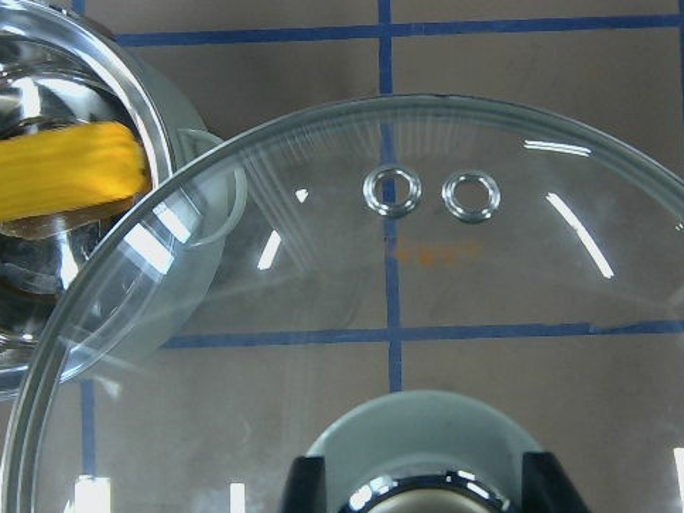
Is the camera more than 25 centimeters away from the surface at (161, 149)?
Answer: yes
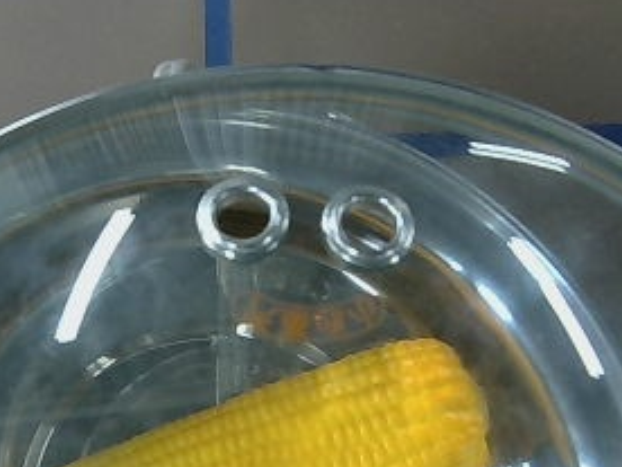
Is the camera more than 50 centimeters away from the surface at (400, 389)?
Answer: no
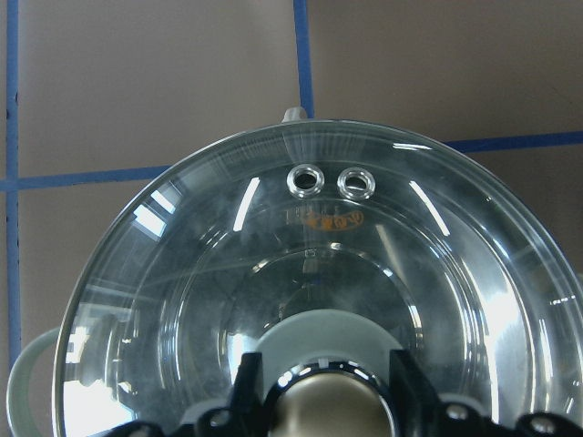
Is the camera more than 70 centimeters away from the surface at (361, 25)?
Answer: no
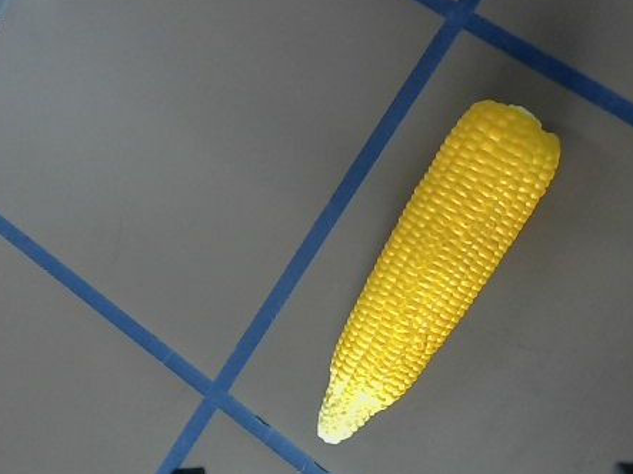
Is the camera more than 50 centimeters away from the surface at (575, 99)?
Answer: no
